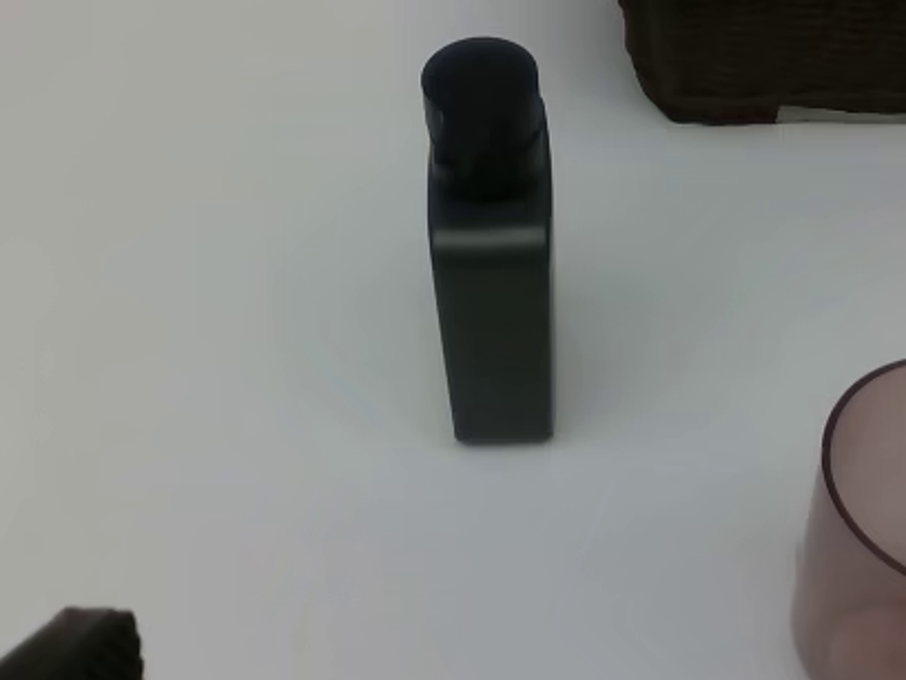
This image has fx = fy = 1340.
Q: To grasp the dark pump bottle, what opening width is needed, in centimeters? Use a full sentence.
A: Measured across, the dark pump bottle comes to 3.1 cm.
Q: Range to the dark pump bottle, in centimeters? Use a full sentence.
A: Along the camera's viewing axis, the dark pump bottle is 35.1 cm out.
